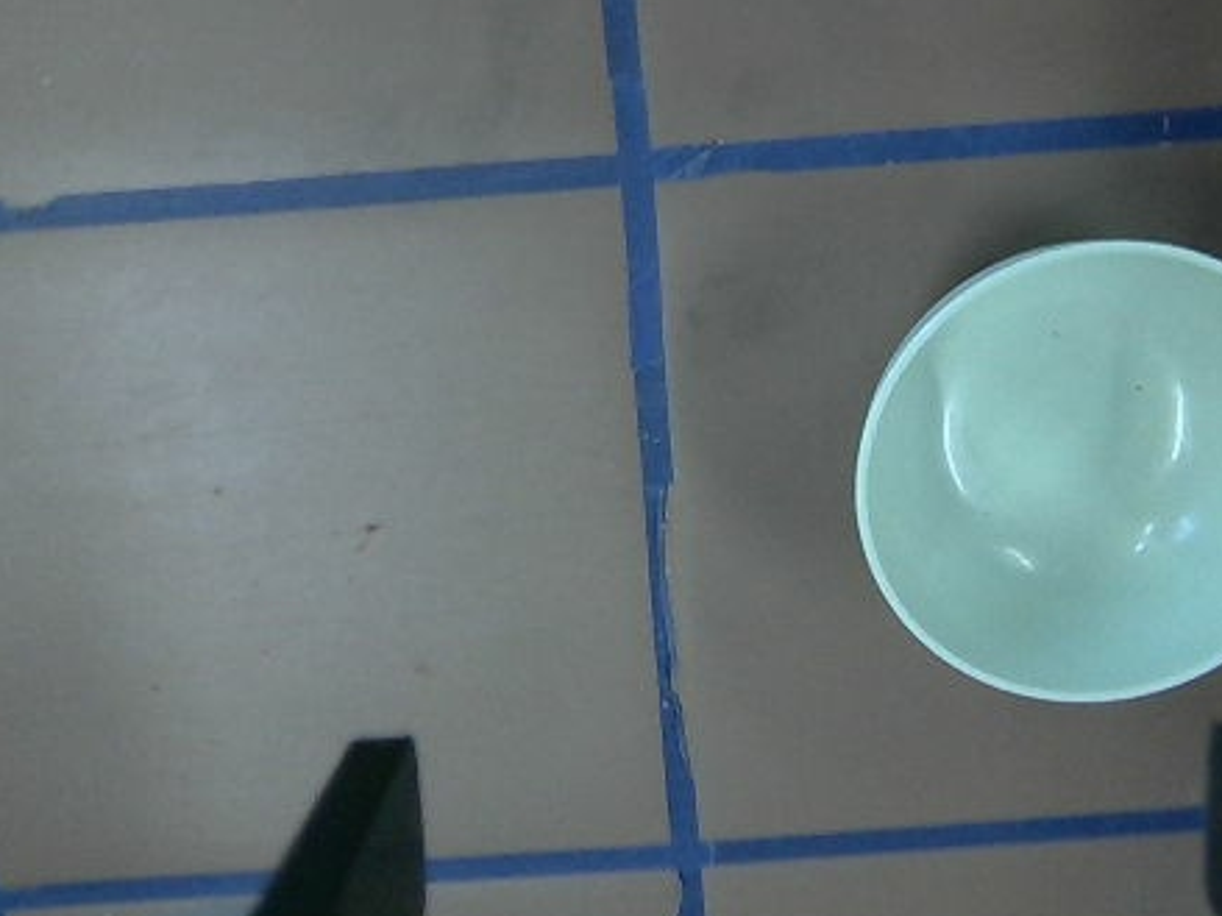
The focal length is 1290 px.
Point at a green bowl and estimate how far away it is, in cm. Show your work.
Location: (1100, 474)
Edge pixels: (1102, 243), (1102, 700)
Size in pixels = 700 - 243 = 457 px
True size: about 13.1 cm
Depth = focal length * true size / size in pixels = 1290 * 13.1 / 457 = 37.0 cm
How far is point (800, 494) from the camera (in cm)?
41.3
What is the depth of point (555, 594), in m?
0.420
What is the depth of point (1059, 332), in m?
0.394
